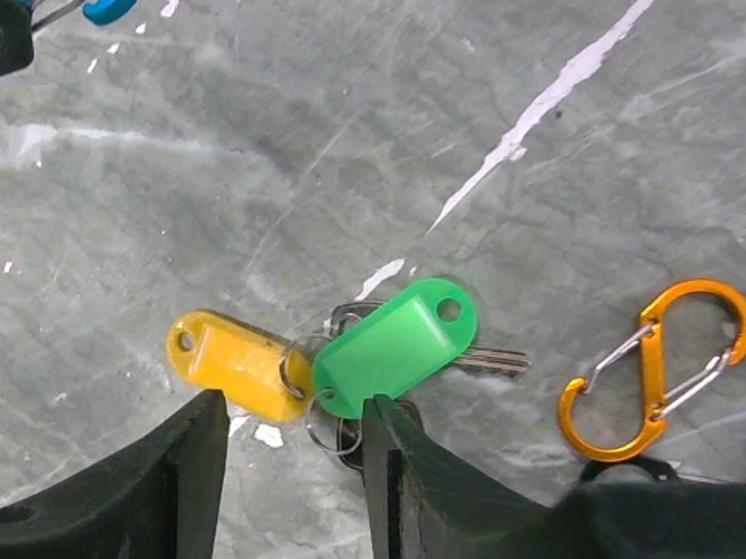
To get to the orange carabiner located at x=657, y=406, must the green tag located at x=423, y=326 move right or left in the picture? right
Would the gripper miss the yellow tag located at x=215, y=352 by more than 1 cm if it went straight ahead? yes
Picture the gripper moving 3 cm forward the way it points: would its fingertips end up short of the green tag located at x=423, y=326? no
